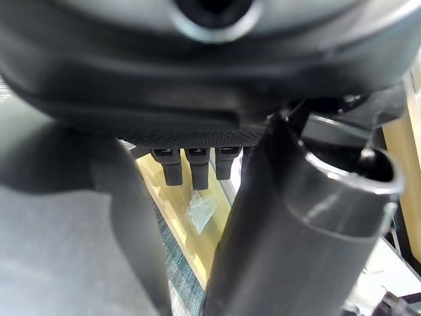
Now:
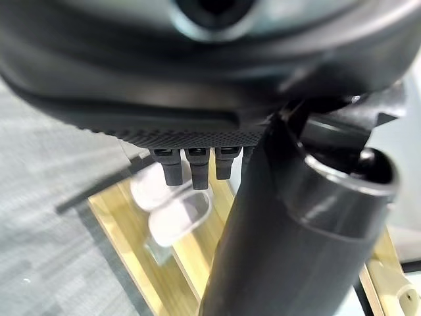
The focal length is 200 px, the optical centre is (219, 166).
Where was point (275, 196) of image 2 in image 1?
on the gripper
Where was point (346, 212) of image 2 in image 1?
on the gripper
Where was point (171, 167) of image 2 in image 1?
on the gripper
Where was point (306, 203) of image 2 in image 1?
on the gripper
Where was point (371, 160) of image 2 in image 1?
on the gripper
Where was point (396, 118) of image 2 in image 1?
on the gripper
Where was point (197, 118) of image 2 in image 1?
on the gripper
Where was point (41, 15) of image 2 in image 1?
on the gripper
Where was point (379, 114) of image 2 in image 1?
on the gripper
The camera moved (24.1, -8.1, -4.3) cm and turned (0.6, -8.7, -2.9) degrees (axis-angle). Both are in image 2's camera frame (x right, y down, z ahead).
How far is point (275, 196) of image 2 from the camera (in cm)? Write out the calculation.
In image 1: it moves with the camera, so can't triangulate
Depth ≈ 6.1 cm
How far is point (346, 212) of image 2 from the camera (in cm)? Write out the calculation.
In image 1: it moves with the camera, so can't triangulate
Depth ≈ 5.4 cm
